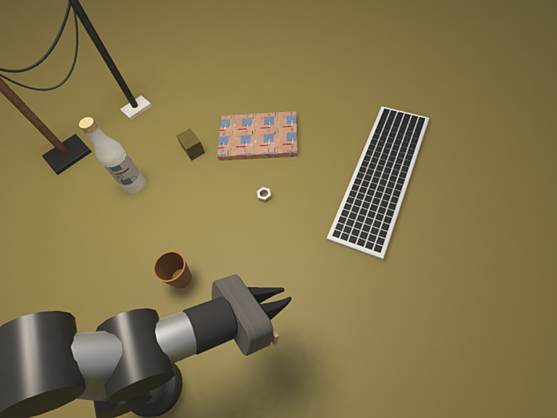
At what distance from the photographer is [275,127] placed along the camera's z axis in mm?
971

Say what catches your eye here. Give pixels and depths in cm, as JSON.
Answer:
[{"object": "cup", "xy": [172, 269], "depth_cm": 78.9}, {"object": "bottle", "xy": [113, 157], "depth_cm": 80.7}, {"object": "block", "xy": [191, 144], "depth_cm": 92.6}, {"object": "nut", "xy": [262, 191], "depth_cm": 88.3}]

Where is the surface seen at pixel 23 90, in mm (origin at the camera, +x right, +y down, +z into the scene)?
(-844, -390, 1171)

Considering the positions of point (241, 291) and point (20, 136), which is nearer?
point (241, 291)

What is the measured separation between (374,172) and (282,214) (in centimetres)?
25.1

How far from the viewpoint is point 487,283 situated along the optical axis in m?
0.733

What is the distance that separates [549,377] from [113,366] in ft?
2.392

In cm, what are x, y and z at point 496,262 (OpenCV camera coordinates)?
(46.2, 11.5, 75.2)

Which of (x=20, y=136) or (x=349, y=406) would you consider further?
(x=20, y=136)

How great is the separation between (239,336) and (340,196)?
474 mm

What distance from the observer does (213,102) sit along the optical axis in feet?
3.502

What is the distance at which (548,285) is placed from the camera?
72.0 centimetres

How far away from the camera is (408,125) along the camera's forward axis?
0.940m

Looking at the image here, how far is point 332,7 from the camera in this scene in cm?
125.1

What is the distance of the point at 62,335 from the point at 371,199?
65.9 centimetres

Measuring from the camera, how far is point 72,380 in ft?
1.196

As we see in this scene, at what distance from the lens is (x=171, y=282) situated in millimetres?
723

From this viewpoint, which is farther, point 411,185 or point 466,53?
point 466,53
